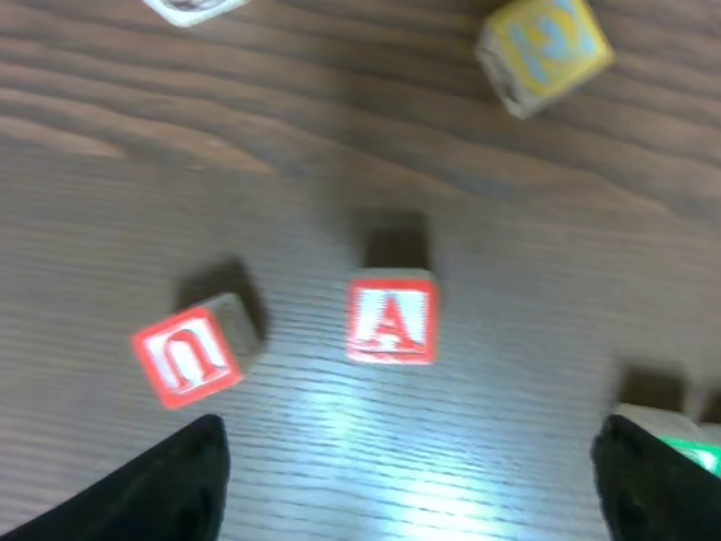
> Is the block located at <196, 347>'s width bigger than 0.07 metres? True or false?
false
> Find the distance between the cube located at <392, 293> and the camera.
0.170 metres
